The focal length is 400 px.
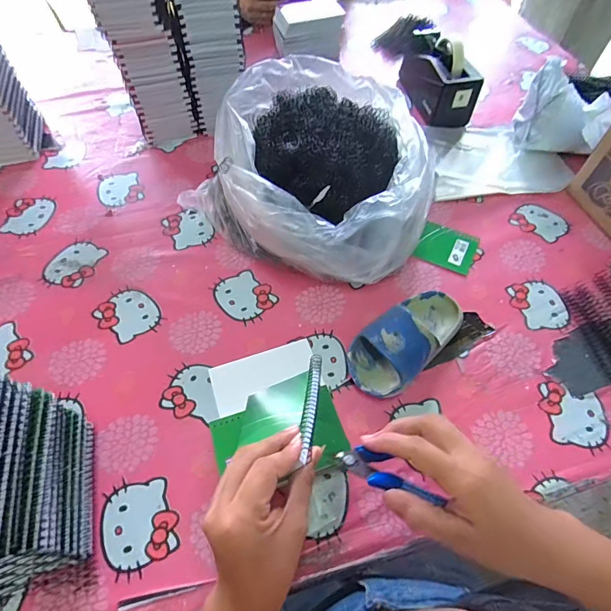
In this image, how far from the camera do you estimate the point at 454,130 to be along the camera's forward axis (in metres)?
0.765

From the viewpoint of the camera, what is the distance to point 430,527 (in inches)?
10.56

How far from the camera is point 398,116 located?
1.917 ft

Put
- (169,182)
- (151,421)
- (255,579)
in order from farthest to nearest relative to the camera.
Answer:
(169,182), (151,421), (255,579)

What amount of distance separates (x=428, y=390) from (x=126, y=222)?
1.686 feet

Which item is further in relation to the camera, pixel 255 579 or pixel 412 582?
pixel 412 582

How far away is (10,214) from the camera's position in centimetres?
63.5

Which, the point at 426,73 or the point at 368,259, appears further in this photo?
the point at 426,73

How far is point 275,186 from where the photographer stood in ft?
1.628

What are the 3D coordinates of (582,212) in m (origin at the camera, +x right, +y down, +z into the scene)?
(0.451, -0.152, 0.649)

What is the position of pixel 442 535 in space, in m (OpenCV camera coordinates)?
(0.091, 0.153, 0.265)

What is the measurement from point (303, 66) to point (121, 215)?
374 mm

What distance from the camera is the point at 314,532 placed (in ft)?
1.317

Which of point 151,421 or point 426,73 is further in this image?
point 426,73

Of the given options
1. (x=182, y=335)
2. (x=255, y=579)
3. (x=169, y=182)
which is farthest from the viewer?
(x=169, y=182)

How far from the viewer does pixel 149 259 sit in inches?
23.19

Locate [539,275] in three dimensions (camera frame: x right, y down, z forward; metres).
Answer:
(0.341, -0.044, 0.579)

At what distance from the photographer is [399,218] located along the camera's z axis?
0.498 meters

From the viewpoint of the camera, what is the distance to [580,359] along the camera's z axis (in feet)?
1.654

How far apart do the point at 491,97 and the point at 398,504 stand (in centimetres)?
88.4

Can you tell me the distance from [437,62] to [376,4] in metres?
0.520

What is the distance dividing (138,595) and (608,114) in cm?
85.5

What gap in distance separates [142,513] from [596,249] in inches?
28.18
